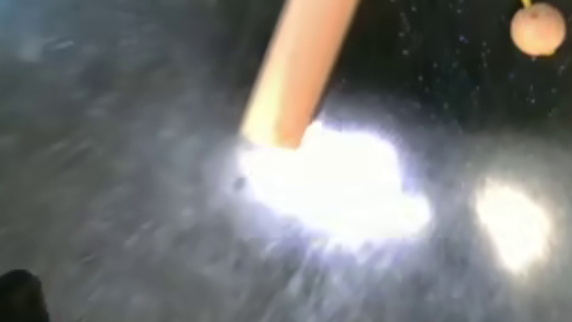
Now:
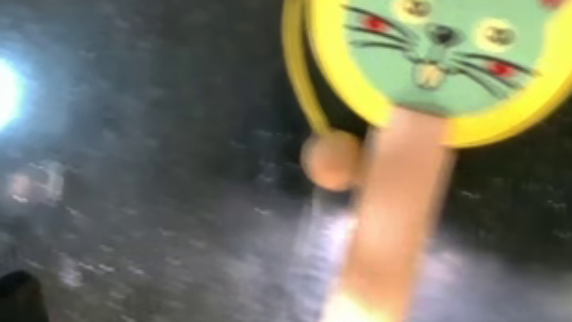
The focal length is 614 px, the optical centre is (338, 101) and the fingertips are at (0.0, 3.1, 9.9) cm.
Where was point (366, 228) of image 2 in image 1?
[301, 1]
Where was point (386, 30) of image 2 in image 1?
out of view
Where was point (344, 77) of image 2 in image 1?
out of view
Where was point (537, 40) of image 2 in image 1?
out of view
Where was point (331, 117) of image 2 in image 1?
out of view
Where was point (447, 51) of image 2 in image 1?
out of view
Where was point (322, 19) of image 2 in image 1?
out of view
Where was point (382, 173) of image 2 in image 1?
out of view
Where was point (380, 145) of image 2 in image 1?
out of view
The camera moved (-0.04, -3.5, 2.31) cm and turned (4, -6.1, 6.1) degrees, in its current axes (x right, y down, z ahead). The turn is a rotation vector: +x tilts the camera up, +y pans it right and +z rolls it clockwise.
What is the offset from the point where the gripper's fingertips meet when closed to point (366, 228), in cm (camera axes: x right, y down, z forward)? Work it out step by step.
Same point in image 1: (301, 1)
Lens distortion: small
Corrected for the turn = (301, 1) rotated by (-4, 6.1, -6.1) degrees = (358, 46)
Shift in y = 46 - 228 = -182 px
Pixels from centre = 46 - 101 = -55 px
Depth = (focal length * move down - pixels from centre * move ahead) / shift = (614 * (-3.5) - (-55) * 2.31) / (-182) = (-2149 - (-127.05)) / (-182) = -2021.95 / (-182) = 11.1 cm
Right of the camera = (x - centre x) * depth / focal length = (366 - 338) * 11.1 / 614 = 0.5 cm
Down from the camera = (y - centre y) * depth / focal length = (228 - 101) * 11.1 / 614 = 2.3 cm
Offset = (right, down, depth) - fingertips = (0.5, 2.3, 11.1) - (0.0, 3.1, 9.9) = (0.5, -0.8, 1.2) cm
Would the fingertips close on that exact spot? maybe
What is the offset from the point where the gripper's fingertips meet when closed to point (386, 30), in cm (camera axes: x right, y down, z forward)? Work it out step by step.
Same point in image 1: out of view, so can't triangulate
Estimated depth ≈ 10.5 cm
Right of the camera = (x - centre x) * depth / focal length = (386 - 338) * 10.5 / 614 = 0.8 cm
Down from the camera = (y - centre y) * depth / focal length = (30 - 101) * 10.5 / 614 = -1.2 cm
Offset = (right, down, depth) - fingertips = (0.8, -1.2, 10.5) - (0.0, 3.1, 9.9) = (0.8, -4.3, 0.6) cm
Would the fingertips close on that exact spot? no
